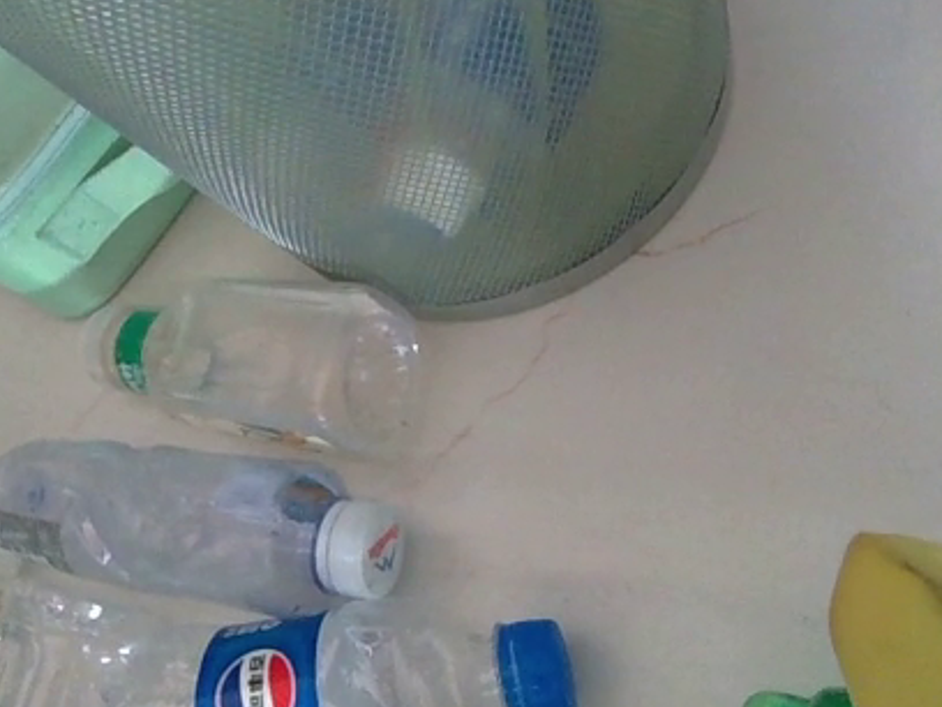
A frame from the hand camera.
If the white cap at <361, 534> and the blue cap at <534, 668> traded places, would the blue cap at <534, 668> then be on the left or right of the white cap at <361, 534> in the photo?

Left

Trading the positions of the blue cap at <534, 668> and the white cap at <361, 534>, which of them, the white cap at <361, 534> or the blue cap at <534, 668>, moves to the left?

The blue cap

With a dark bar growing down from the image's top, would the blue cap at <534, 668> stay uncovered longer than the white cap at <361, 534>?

Yes

